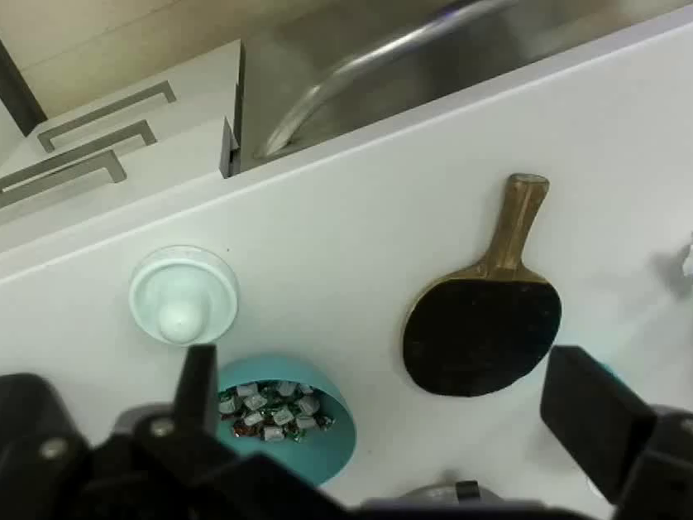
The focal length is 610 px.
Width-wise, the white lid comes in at 9.9 centimetres.
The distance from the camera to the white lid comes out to 53.4 centimetres.
